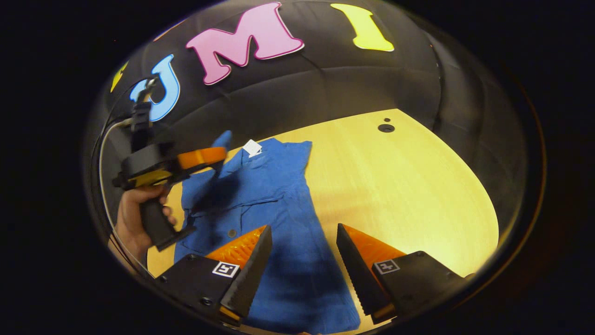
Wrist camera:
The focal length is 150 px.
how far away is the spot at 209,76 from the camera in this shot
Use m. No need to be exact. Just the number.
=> 0.34
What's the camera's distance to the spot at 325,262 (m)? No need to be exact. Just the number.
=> 0.19
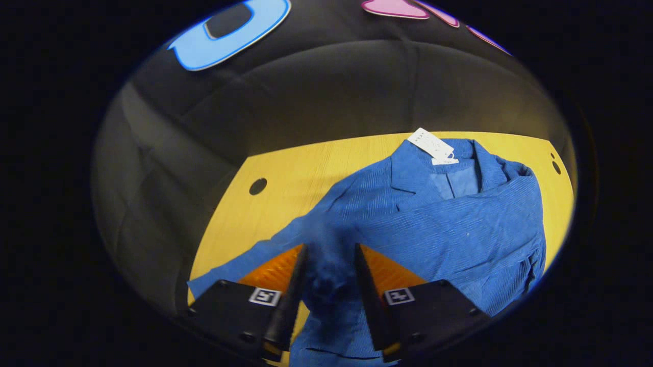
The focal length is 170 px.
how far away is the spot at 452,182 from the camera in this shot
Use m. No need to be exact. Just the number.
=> 0.22
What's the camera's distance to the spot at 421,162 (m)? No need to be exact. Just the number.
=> 0.27
